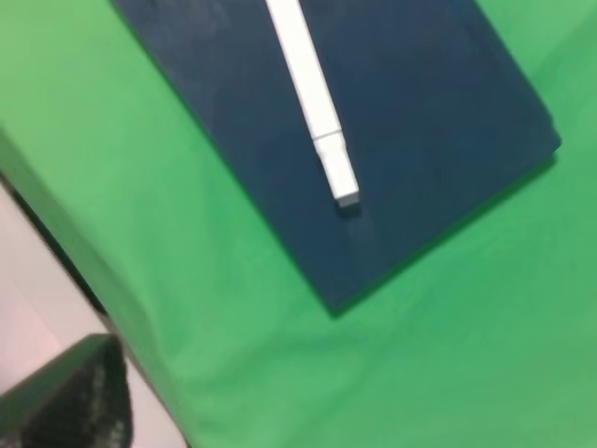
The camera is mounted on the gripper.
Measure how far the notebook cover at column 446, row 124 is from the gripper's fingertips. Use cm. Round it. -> roughly 27 cm
